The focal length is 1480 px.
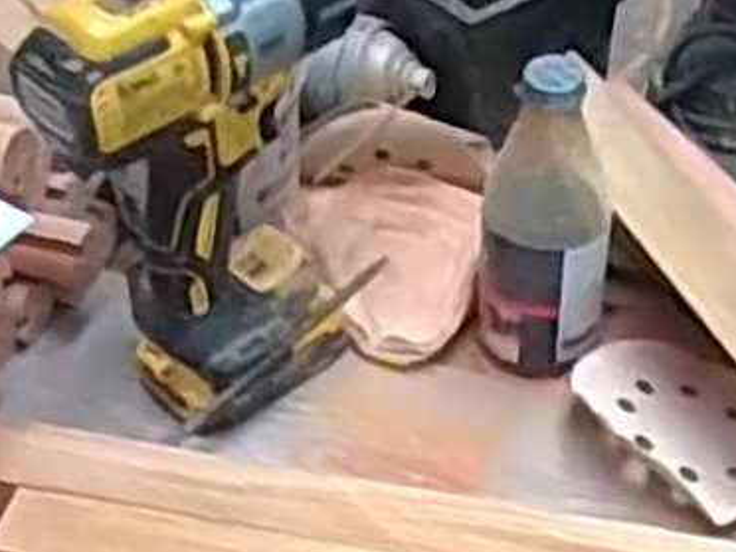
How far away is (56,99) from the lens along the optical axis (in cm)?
60.6

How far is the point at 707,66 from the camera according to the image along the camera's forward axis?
871mm

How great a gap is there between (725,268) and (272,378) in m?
0.231

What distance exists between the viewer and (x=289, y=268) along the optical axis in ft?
2.431

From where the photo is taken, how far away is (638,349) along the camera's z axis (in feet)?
2.513

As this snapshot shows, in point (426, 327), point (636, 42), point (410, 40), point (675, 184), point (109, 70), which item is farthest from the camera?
point (636, 42)

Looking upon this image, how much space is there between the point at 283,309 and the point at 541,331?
0.427ft

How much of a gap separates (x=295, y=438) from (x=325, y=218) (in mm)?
166

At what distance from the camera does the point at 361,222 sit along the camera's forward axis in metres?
0.858

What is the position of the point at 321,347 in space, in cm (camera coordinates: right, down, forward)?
(-2.5, 3.7, 78.0)

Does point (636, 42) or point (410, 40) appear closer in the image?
point (410, 40)

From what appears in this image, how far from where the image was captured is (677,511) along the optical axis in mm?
693

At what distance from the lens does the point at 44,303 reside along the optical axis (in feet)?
2.613

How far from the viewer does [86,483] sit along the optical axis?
65.1 centimetres

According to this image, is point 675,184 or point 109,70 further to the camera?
point 675,184

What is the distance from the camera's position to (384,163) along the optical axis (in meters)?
0.881

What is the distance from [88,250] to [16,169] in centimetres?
5.6

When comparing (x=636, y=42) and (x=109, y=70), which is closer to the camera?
(x=109, y=70)

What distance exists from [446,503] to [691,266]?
165 mm

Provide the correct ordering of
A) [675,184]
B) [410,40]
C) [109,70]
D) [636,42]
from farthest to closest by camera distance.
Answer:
[636,42] → [410,40] → [675,184] → [109,70]

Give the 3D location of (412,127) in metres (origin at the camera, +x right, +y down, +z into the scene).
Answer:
(0.026, -0.086, 0.867)

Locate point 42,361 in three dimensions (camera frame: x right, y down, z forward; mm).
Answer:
(-177, 46, 795)

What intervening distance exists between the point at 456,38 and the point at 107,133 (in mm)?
312
